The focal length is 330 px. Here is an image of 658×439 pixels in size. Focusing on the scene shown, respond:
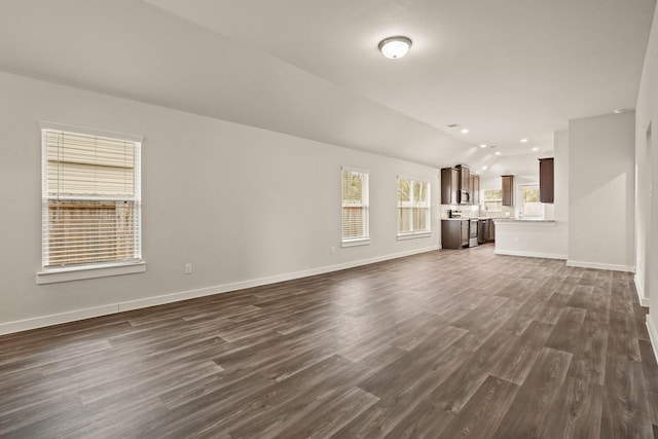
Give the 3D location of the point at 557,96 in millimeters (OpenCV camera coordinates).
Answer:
(3623, -1954, 5215)

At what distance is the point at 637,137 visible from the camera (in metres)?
5.16

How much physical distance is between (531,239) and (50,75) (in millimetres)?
9288

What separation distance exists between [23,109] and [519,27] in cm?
491

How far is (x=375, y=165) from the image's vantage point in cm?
755

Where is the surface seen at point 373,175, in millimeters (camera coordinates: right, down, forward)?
(1016, -1005, 7484)

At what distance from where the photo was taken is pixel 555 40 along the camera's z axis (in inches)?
136

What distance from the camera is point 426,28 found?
3213 millimetres

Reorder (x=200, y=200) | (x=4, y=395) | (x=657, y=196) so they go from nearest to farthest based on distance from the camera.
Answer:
(x=4, y=395)
(x=657, y=196)
(x=200, y=200)

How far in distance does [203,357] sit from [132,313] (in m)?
1.72

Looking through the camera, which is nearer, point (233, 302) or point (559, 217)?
point (233, 302)

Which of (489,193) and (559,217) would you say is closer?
(559,217)

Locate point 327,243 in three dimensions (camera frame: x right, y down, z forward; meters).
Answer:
(-0.03, 0.45, 6.32)

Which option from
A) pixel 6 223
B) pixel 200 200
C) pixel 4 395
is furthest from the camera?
pixel 200 200

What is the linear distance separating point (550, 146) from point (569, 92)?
16.9 ft

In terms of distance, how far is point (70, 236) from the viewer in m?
3.55

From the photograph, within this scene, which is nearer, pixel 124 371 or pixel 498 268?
pixel 124 371

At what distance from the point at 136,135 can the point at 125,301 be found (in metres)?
1.98

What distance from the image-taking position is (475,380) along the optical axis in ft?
7.30

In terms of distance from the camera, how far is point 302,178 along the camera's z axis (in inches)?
231

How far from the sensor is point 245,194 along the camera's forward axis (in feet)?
16.5

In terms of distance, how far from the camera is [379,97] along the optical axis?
204 inches

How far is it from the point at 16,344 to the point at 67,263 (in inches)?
35.1
